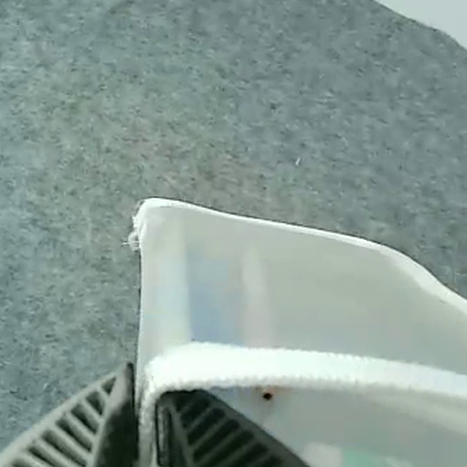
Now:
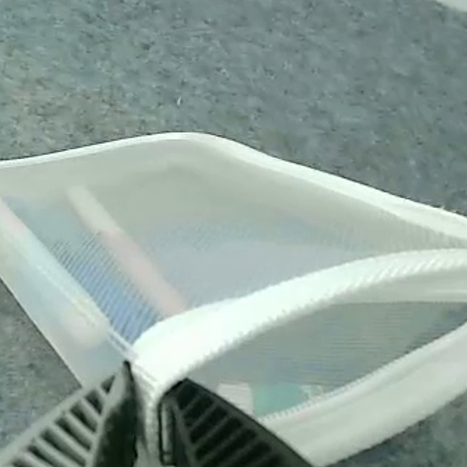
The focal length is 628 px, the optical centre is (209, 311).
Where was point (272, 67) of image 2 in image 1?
[389, 142]
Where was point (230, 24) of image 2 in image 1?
[354, 96]
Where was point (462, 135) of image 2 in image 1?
out of view
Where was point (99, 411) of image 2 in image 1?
on the gripper
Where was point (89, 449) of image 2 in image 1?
on the gripper
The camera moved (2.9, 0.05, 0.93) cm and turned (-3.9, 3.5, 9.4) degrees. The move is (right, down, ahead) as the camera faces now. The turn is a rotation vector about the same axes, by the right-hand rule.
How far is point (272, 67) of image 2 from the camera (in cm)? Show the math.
Match in image 1: (389, 142)
Lens distortion: small
With the camera's turn undone = (389, 142) rotated by (3.9, -3.5, -9.4) degrees = (318, 74)
Parallax in x = 318 - 272 = 46 px
Pixels from centre = 318 - 209 = 109 px
Depth = (focal length * move right - pixels from centre * move ahead) / parallax = (628 * 2.9 - 109 * 0.93) / 46 = (1821.2 - 101.37) / 46 = 1719.83 / 46 = 37.4 cm
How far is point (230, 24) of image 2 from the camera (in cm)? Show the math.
Match in image 1: (354, 96)
Lens distortion: small
With the camera's turn undone = (354, 96) rotated by (3.9, -3.5, -9.4) degrees = (277, 32)
Parallax in x = 277 - 230 = 47 px
Pixels from centre = 277 - 209 = 68 px
Depth = (focal length * move right - pixels from centre * move ahead) / parallax = (628 * 2.9 - 68 * 0.93) / 47 = (1821.2 - 63.24) / 47 = 1757.96 / 47 = 37.4 cm
